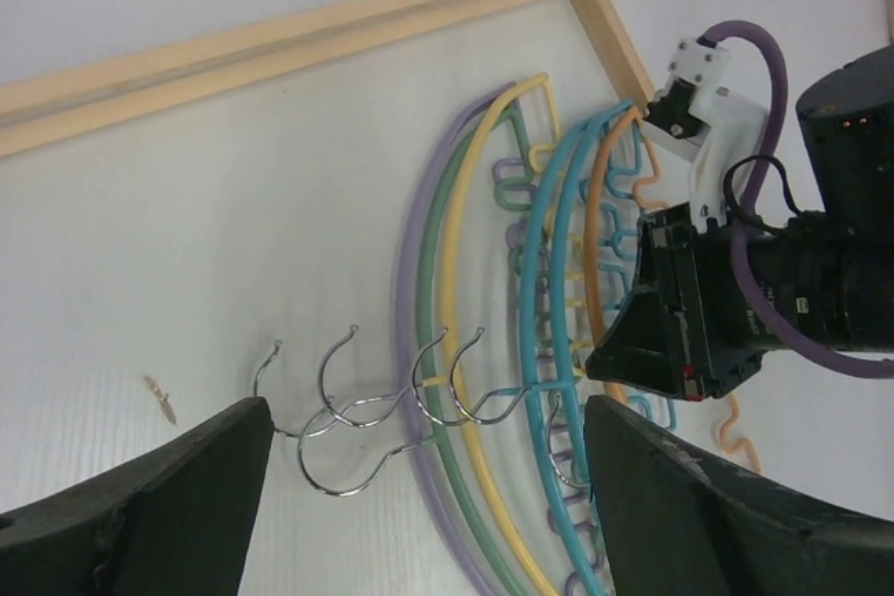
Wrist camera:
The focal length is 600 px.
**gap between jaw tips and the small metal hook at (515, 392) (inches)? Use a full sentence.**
Distance from the claw tips to the small metal hook at (515, 392) is estimated at 8.8 inches.

